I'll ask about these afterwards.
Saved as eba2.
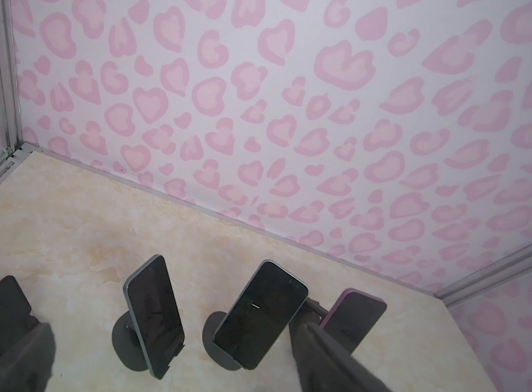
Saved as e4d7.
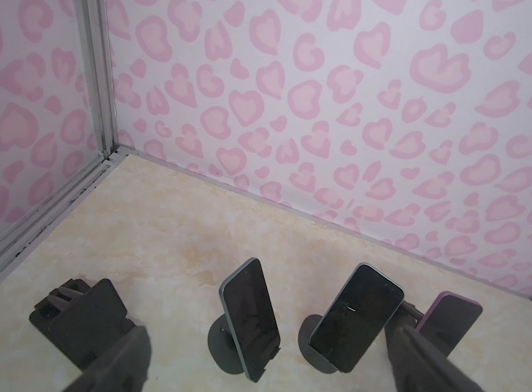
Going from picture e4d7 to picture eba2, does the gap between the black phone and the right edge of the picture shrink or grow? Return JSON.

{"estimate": "grow"}

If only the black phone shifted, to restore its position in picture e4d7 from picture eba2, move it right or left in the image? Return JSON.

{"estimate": "right"}

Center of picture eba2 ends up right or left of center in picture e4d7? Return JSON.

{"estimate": "right"}

